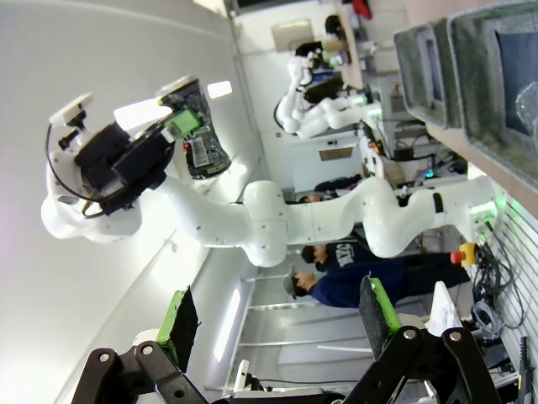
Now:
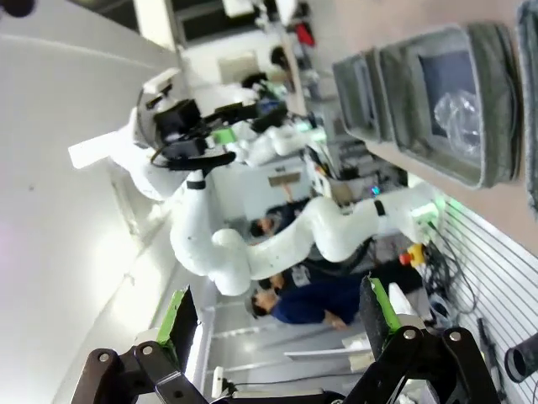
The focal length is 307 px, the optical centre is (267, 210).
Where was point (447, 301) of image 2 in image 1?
[493, 311]
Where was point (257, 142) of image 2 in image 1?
[310, 113]
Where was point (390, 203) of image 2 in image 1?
[449, 197]
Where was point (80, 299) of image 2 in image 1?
[116, 263]
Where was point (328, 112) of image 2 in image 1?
[385, 87]
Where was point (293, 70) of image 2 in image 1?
[350, 40]
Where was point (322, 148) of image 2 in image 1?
[377, 124]
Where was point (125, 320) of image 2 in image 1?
[162, 286]
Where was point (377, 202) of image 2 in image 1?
[435, 195]
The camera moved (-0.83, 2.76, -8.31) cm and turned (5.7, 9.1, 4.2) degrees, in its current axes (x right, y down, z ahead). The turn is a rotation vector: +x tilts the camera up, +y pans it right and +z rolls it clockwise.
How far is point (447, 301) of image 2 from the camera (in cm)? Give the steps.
Same point in image 1: (493, 311)
Lens distortion: too large to triangulate
Depth ≈ 83.5 cm
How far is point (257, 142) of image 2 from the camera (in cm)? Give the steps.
Same point in image 1: (310, 113)
Lens distortion: small
Without the rotation = (310, 113) rotated by (-5.7, -9.1, -4.2) degrees = (255, 145)
Parallax in y = 145 − 142 = 3 px, too small to triangulate
Depth ≈ 238.5 cm
